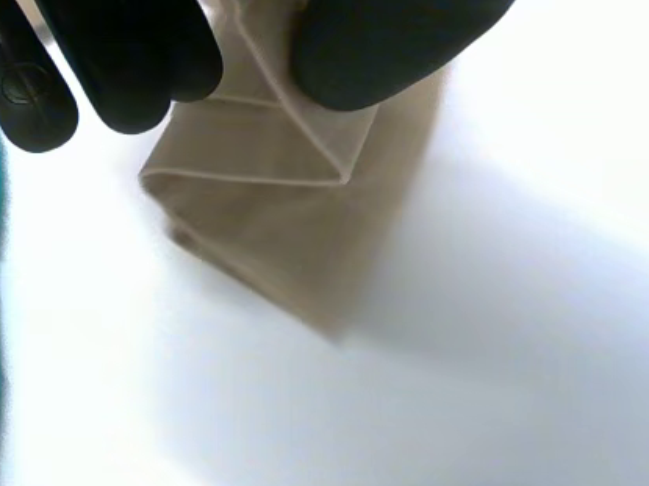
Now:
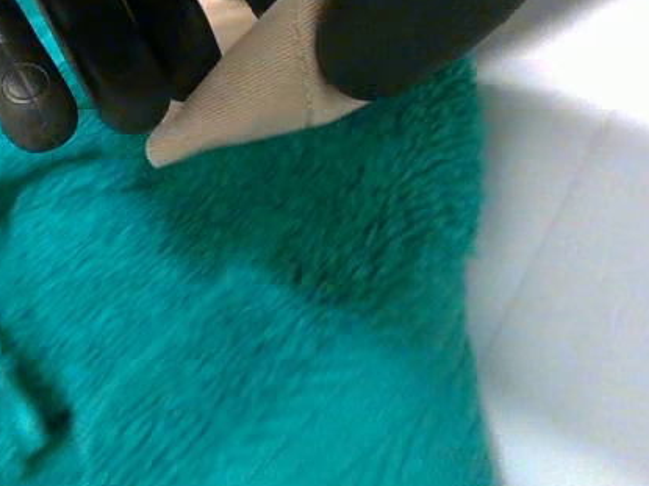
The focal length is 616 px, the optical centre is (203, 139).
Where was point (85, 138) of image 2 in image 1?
out of view
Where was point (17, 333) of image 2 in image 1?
out of view
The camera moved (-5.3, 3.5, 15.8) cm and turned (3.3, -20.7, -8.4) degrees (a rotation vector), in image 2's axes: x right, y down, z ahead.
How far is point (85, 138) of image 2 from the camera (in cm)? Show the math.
Match in image 1: out of view, so can't triangulate
Estimated depth ≈ 18.7 cm
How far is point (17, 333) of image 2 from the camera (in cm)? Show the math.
Match in image 1: out of view, so can't triangulate
Estimated depth ≈ 16.5 cm
